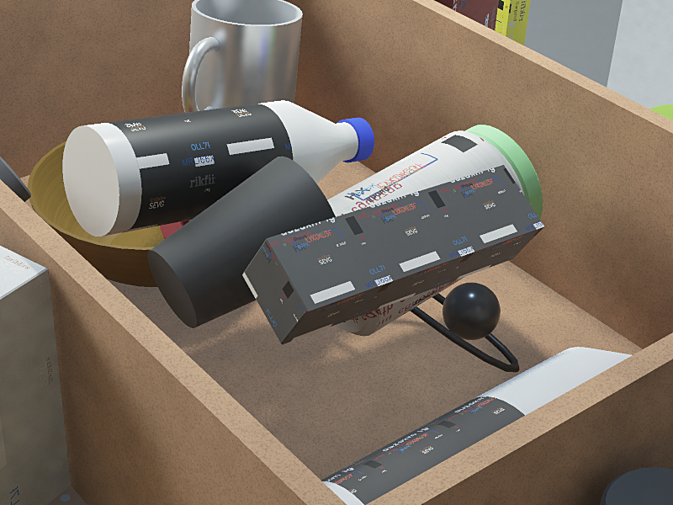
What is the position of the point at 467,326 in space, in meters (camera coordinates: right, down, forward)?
(0.088, 0.050, 0.854)

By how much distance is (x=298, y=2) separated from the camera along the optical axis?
3.554ft

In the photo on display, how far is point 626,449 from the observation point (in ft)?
2.069

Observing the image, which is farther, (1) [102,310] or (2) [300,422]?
(2) [300,422]

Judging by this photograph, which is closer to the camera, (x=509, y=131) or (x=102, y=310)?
(x=102, y=310)

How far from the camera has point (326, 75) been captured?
3.561 feet

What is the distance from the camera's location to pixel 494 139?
831 mm

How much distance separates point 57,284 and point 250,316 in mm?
251

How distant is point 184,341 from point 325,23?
330mm

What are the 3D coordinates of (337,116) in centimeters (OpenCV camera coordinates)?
(0.1, -11.8, 109.3)

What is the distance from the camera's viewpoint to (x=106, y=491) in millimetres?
714

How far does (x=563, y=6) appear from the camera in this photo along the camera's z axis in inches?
136.95

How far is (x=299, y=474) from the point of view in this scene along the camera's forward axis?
0.539 metres

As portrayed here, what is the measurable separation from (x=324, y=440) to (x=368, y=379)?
0.068 metres

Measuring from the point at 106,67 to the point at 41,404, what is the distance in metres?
0.414

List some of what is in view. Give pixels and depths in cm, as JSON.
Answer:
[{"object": "bottle", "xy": [194, 160], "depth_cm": 75.8}, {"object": "mug", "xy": [241, 53], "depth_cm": 93.0}]

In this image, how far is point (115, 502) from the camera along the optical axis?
0.708 meters

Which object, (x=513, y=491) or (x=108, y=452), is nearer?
(x=513, y=491)
